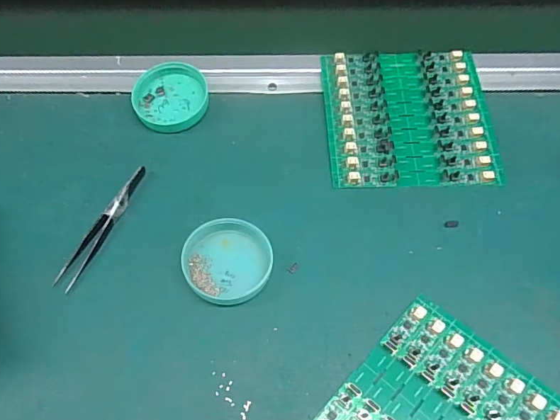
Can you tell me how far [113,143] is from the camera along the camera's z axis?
0.370m

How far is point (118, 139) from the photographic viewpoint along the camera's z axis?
0.371 meters

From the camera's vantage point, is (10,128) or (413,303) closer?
(413,303)

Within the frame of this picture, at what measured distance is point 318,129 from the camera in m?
0.388

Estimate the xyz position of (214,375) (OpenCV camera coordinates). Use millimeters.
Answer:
(-44, 111, 271)

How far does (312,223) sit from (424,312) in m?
0.102

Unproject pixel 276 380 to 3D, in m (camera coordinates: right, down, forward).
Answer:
(-0.003, 0.114, 0.275)

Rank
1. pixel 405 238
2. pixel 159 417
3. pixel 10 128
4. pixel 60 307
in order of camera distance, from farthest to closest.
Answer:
pixel 10 128 > pixel 405 238 > pixel 60 307 > pixel 159 417

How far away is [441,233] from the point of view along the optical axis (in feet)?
1.132

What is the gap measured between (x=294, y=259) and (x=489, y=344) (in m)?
0.142

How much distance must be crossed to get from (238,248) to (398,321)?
125 mm

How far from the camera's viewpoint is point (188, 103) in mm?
394

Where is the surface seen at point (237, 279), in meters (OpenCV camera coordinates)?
(-0.033, 0.052, 0.310)

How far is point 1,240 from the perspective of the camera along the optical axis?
0.316 m

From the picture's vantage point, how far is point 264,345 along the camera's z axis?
11.25 inches

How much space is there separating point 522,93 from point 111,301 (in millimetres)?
393

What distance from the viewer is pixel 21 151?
0.361 meters

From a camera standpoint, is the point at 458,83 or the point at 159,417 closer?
the point at 159,417

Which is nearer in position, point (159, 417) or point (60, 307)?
point (159, 417)

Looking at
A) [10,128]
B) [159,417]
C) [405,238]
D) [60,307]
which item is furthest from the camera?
[10,128]

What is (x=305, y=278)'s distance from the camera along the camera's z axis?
314 mm

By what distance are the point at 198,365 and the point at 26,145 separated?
25.3 centimetres

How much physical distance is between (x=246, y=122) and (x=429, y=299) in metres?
0.210
